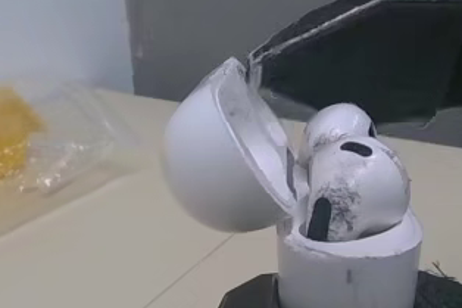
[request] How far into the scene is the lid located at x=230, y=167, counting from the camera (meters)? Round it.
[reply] approximately 0.07 m
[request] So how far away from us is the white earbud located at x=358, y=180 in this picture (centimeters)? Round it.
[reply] approximately 8 cm
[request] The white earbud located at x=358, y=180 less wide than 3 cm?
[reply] yep
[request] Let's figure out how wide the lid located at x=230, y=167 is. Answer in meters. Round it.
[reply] approximately 0.02 m
